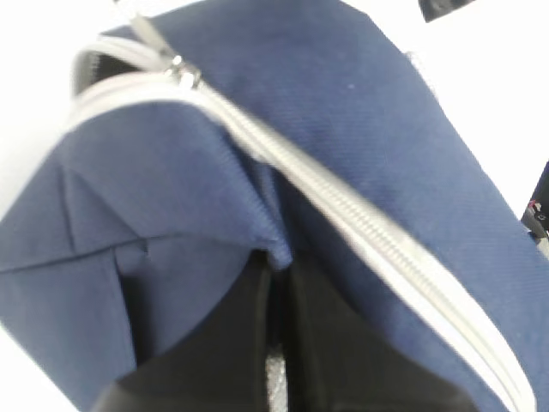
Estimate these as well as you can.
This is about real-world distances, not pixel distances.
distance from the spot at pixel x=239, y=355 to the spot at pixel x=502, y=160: 46 centimeters
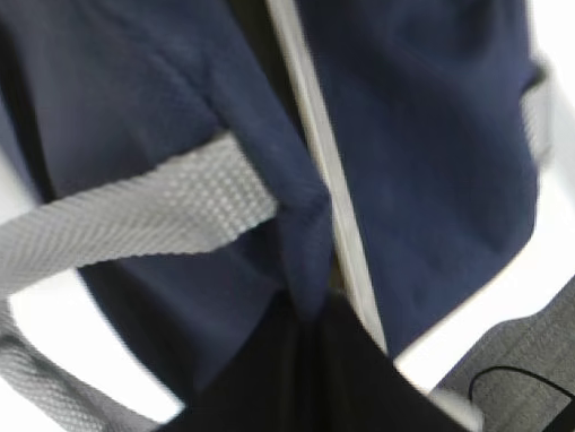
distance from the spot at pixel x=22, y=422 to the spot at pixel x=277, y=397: 29 centimeters
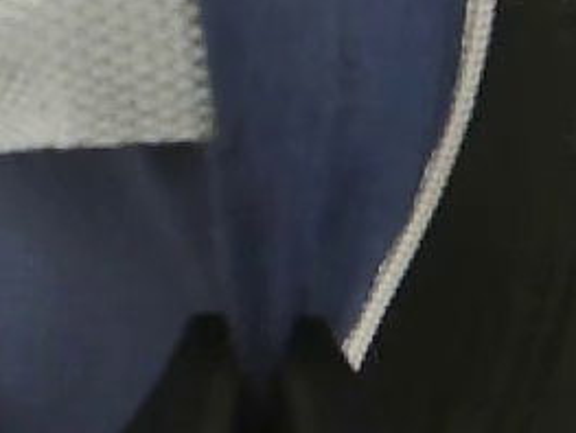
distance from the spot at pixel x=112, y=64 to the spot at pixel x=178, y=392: 3 centimeters
